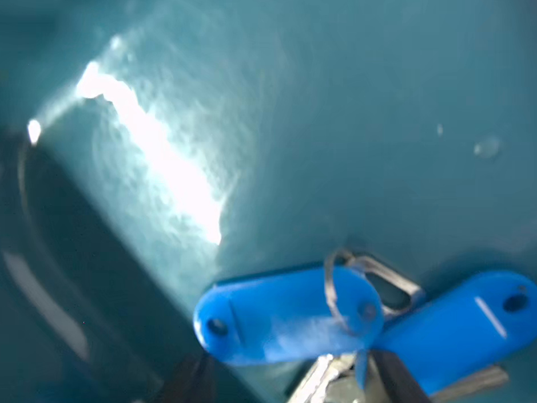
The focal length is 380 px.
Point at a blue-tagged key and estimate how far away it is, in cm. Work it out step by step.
Pixel: (265, 319)
Endpoints: (196, 332), (380, 301)
Apparent span = √((380 - 196)² + (332 - 301)²) = 187 px
True span ≈ 4.6 cm
Distance from the camera = focal length · true span / apparent span = 380 · 4.6 / 187 = 9.3 cm
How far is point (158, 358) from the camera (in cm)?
10.3
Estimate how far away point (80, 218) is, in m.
0.10
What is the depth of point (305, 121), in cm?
8.5
